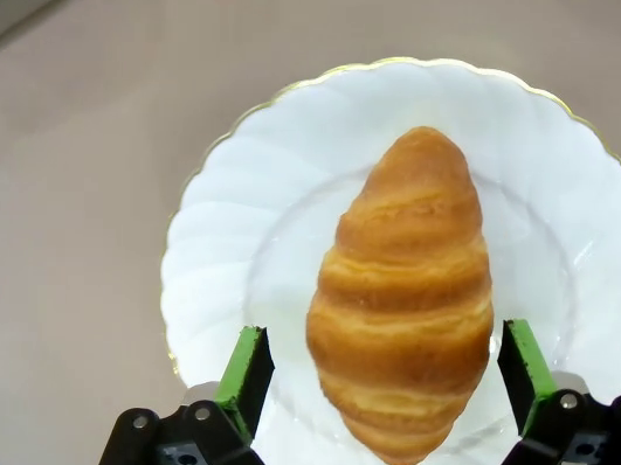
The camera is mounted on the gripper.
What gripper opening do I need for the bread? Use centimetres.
6.4 centimetres.

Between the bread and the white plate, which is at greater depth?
The white plate.

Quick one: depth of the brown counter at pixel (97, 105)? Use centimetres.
17.2 centimetres.

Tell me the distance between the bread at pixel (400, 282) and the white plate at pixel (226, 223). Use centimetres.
7.8 centimetres.

